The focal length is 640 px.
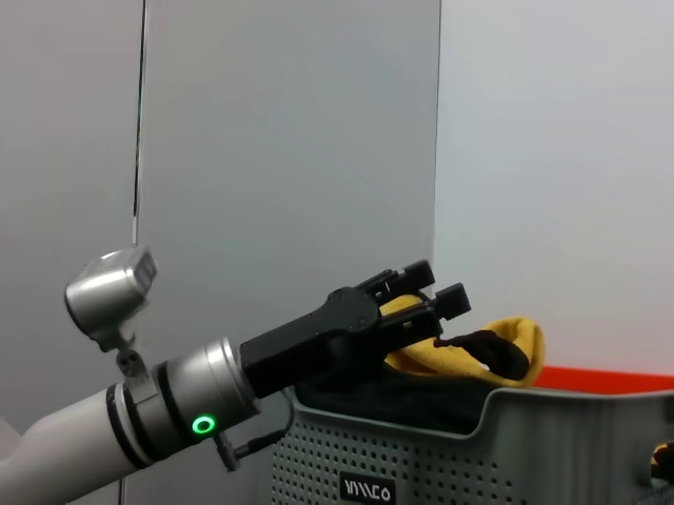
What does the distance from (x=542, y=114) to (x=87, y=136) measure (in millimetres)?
527

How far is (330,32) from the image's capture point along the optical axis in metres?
0.846

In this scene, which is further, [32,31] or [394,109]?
[394,109]

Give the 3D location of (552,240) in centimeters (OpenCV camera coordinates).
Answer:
(24.1, -1.8, 74.1)

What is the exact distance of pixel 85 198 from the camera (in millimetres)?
705

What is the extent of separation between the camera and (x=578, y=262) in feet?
2.322

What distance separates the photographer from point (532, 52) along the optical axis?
79.5 centimetres

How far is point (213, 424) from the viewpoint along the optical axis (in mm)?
398

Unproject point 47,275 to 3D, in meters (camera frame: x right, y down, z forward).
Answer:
(-0.317, 0.021, 0.688)

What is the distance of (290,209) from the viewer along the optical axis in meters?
0.813

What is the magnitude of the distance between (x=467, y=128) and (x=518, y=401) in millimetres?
526

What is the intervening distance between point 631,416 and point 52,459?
0.369m

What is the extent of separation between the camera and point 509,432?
43.7cm

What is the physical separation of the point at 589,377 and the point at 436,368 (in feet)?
0.686

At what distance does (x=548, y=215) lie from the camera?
2.468 feet

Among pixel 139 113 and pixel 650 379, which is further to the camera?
pixel 139 113

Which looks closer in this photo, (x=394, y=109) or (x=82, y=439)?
(x=82, y=439)

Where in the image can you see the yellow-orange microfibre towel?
[535, 347]
